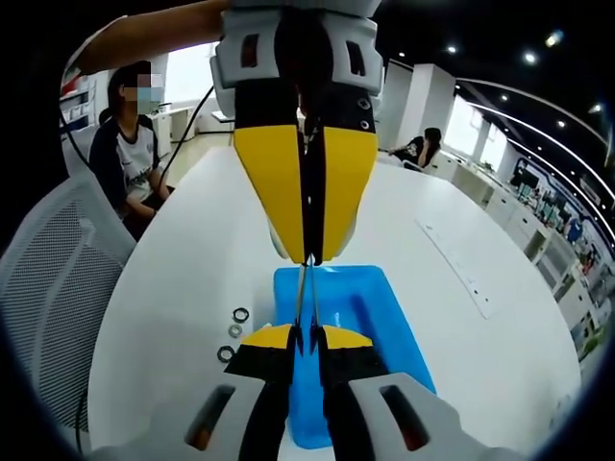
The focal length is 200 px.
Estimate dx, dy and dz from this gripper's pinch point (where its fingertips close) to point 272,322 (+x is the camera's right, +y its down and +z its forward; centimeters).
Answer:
(-4.4, 3.3, 7.9)

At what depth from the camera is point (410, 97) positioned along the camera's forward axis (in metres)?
3.235

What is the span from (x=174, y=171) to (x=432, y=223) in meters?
2.855

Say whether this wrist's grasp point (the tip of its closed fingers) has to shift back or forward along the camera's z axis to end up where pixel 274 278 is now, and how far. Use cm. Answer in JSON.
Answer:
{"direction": "forward", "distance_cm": 6.5}

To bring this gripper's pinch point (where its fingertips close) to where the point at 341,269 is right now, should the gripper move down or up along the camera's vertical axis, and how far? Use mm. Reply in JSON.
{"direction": "up", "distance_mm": 25}

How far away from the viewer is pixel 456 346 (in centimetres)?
19.4

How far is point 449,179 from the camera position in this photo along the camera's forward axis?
2.466m

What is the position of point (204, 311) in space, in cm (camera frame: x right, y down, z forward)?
(-11.8, 8.6, 19.4)

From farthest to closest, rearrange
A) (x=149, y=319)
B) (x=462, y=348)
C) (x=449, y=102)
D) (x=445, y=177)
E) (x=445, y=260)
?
1. (x=449, y=102)
2. (x=445, y=177)
3. (x=445, y=260)
4. (x=462, y=348)
5. (x=149, y=319)

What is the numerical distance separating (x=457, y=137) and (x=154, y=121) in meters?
6.172

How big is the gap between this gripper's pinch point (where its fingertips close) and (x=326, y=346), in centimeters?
4.4

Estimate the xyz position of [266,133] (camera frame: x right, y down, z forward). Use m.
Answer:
(-0.014, -0.032, 0.058)

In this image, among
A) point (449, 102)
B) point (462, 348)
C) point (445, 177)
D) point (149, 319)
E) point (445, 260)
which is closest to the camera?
point (149, 319)

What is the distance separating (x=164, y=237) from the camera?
26.8 centimetres

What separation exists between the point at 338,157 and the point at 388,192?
54.7 cm

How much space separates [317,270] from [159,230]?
275 mm

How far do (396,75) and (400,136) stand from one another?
1.517 meters

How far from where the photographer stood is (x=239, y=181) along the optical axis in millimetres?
455

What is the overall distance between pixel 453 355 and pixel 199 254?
0.378 m

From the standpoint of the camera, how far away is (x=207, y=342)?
16.7cm

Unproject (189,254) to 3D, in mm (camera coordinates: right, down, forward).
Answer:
(-171, 29, 254)

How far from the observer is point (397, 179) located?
0.680m

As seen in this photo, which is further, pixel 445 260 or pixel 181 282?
pixel 445 260

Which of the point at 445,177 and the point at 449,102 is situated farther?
the point at 449,102

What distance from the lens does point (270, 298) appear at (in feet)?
0.751

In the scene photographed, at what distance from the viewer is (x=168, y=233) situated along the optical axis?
27.7 cm
